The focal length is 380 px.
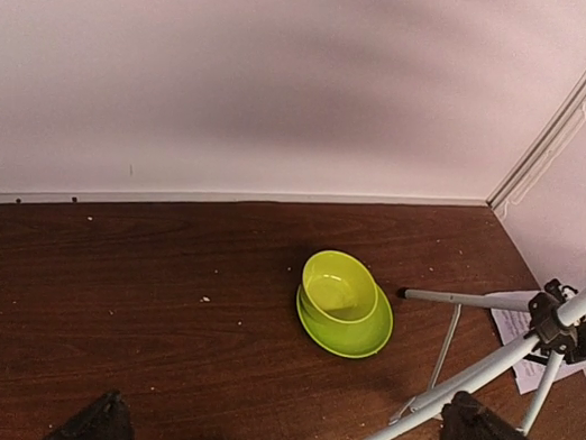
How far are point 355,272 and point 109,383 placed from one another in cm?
36.4

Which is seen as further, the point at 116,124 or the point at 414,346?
the point at 414,346

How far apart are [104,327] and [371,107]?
507mm

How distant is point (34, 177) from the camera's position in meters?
0.491

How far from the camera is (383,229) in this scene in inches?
27.37

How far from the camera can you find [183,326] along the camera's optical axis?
0.452 m

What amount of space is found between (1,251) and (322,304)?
46.7cm

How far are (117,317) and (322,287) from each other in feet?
0.938

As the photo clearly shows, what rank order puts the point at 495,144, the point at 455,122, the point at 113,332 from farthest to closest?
the point at 495,144 > the point at 455,122 > the point at 113,332

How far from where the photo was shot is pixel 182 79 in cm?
45.8

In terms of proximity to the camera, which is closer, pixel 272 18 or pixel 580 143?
pixel 272 18

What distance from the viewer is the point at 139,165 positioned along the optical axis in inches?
21.46

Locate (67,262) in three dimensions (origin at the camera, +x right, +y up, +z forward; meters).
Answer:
(-0.306, -0.057, 0.451)

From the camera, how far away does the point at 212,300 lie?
0.490m

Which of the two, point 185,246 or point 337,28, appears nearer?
point 337,28

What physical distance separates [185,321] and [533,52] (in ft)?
2.461

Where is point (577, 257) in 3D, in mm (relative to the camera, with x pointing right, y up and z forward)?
(670, -87, 716)

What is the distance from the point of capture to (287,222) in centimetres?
62.8

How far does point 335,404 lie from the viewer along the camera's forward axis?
444 millimetres

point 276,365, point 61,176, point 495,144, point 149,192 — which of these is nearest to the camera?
point 276,365

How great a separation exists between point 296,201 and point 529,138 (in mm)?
591

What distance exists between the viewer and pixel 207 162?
1.908 feet

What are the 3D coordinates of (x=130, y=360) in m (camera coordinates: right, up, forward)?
(-0.192, -0.167, 0.399)
